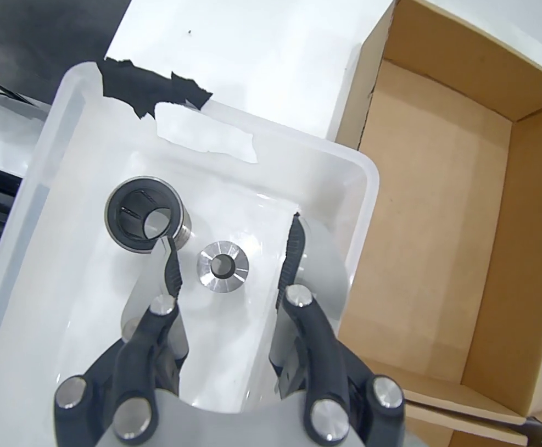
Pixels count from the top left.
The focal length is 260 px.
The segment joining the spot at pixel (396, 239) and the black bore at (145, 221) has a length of 24 cm.
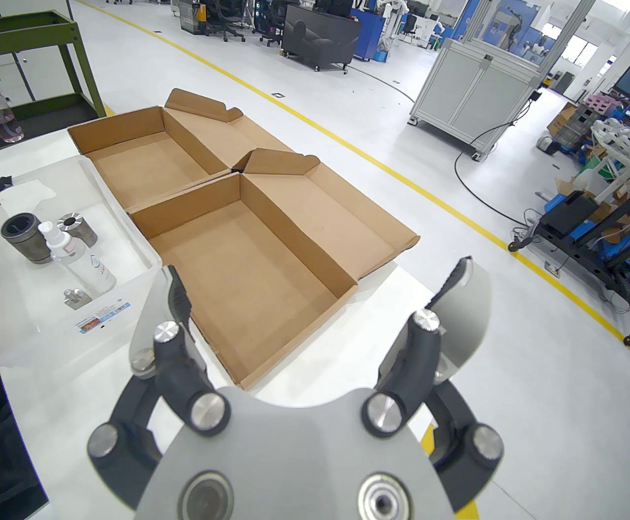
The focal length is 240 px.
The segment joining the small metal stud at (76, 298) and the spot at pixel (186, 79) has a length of 272 cm.
